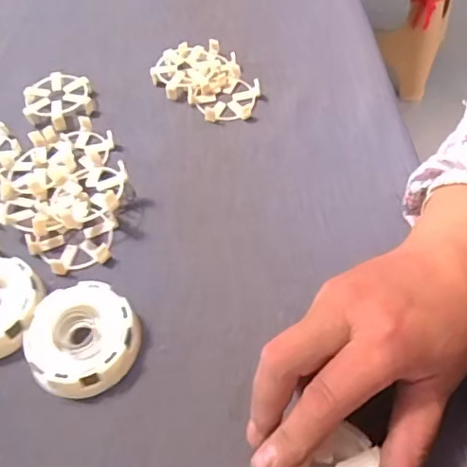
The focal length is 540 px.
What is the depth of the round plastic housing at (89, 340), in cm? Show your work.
Edge pixels: (22, 340), (142, 340)
Actual size: about 7.4 cm
Apparent size = 142 - 22 = 120 px
Depth = focal length * actual size / apparent size = 540 * 7.4 / 120 = 33.3 cm
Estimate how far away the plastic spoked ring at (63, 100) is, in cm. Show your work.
Edge pixels: (23, 100), (95, 101)
Actual size: about 6.6 cm
Apparent size = sqrt((95 - 23)^2 + (101 - 100)^2) = 72 px
Depth = focal length * actual size / apparent size = 540 * 6.6 / 72 = 49.5 cm
